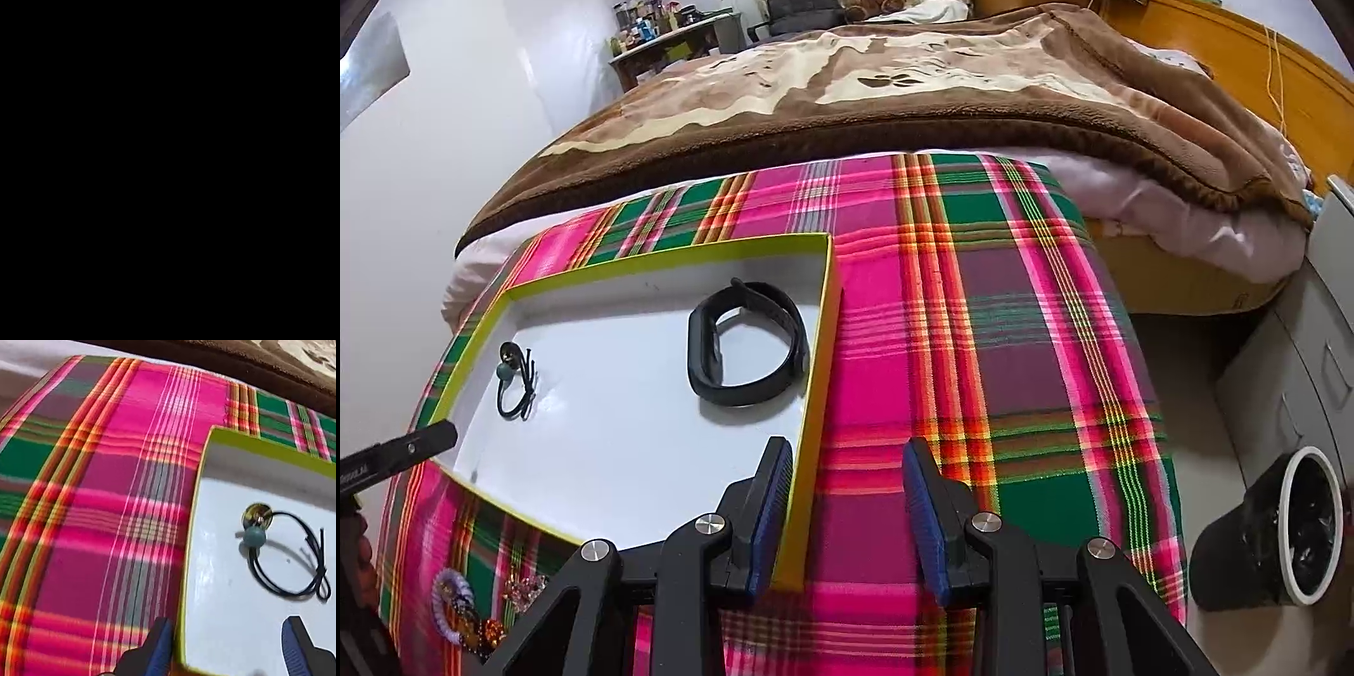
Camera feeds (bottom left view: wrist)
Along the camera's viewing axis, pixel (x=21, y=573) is 13.6 cm out.
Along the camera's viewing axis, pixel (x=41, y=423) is 20.7 cm out.
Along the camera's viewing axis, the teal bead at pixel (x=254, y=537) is 16.0 cm out.
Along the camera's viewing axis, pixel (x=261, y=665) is 12.4 cm out.
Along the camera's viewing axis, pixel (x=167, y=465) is 20.1 cm out.
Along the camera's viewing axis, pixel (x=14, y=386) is 37.1 cm out.
